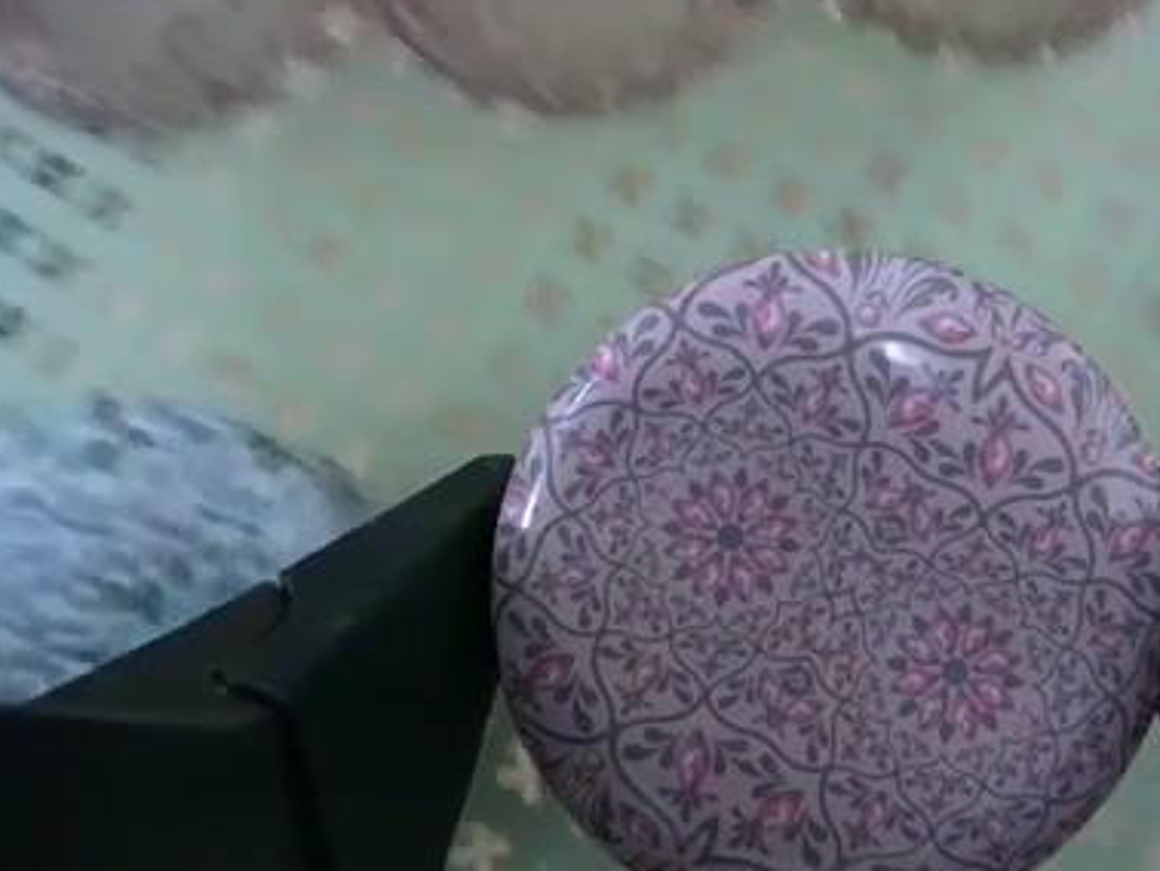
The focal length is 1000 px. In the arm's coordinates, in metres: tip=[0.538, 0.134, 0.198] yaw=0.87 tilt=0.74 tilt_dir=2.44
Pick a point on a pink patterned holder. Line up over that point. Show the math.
Pink patterned holder: pixel (833, 556)
Going straight down, the gripper lands at: (818, 500)
Offset right in the image ≈ -0.001 m
Offset up in the image ≈ -0.010 m
Image right, in the arm's axes = (cos(yaw), sin(yaw)) = (cos(0.87), sin(0.87)) = (0.645, 0.764)
Image up, in the arm's axes = (-sin(yaw), cos(yaw)) = (-0.764, 0.645)
Move = offset right × image right + offset up × image up = -0.001 × (0.645, 0.764) + (-0.010) × (-0.764, 0.645) = (0.007, -0.007) m
Goal = tip + move = (0.538, 0.134) + (0.007, -0.007) = (0.545, 0.127) m
Length of the move = √(0.007² + (-0.007)²) = 0.010 m
Lined up before the move (within 0.02 m)? 0.010 < 0.02, so yes
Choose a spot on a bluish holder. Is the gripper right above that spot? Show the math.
Bluish holder: pixel (29, 547)
Going straight down, the gripper lands at: (818, 500)
Offset right in the image ≈ -0.080 m
Offset up in the image ≈ -0.006 m
Image right, in the arm's axes = (cos(yaw), sin(yaw)) = (cos(0.87), sin(0.87)) = (0.645, 0.764)
Image up, in the arm's axes = (-sin(yaw), cos(yaw)) = (-0.764, 0.645)
Move = offset right × image right + offset up × image up = -0.080 × (0.645, 0.764) + (-0.006) × (-0.764, 0.645) = (-0.047, -0.065) m
Goal = tip + move = (0.538, 0.134) + (-0.047, -0.065) = (0.491, 0.069) m
Length of the move = √((-0.047)² + (-0.065)²) = 0.080 m
Lined up (within 0.02 m)? 0.080 ≥ 0.02, so no
